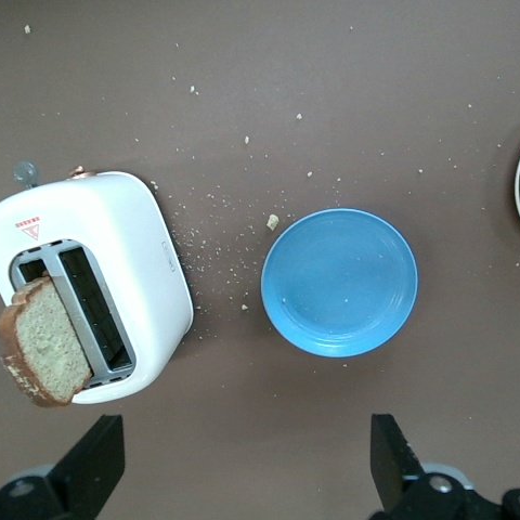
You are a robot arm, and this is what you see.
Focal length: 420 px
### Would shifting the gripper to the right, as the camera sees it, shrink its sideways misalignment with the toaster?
no

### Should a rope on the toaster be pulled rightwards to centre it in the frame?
yes

